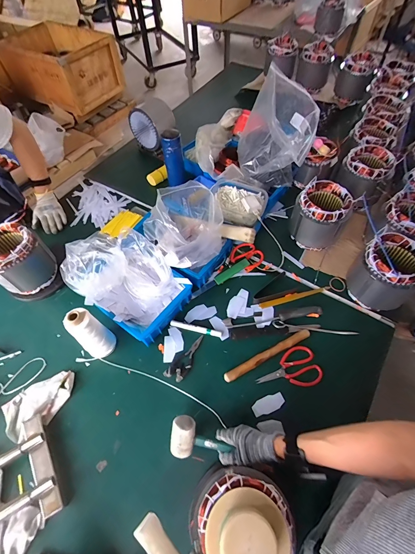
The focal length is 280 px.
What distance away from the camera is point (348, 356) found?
70.4cm

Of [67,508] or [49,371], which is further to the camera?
[49,371]

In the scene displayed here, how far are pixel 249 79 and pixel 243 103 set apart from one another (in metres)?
0.110

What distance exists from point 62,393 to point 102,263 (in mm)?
337

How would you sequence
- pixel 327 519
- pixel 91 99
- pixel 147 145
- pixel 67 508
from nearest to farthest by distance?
pixel 327 519
pixel 67 508
pixel 147 145
pixel 91 99

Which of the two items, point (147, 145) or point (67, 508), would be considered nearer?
point (67, 508)

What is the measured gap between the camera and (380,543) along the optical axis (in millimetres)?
242

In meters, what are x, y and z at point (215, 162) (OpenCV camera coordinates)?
(0.029, -0.399, 0.981)

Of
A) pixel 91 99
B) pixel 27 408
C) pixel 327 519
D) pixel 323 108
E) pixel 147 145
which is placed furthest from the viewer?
pixel 91 99

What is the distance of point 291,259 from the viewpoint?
85.7 centimetres

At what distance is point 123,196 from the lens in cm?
102.8

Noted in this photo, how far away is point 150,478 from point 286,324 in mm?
475

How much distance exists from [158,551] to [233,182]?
85.9 centimetres

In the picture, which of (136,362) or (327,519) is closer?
(327,519)

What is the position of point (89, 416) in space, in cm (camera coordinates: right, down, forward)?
(-27.6, 32.6, 65.4)

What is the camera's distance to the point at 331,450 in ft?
1.451

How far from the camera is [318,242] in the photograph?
85.2cm

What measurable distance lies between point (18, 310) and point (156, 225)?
501mm

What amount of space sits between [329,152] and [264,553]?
1006 millimetres

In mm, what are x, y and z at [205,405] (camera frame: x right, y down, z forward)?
(-5, 302, 658)

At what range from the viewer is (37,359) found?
728 millimetres

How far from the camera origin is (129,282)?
77.1 centimetres

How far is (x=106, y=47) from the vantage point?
7.179ft
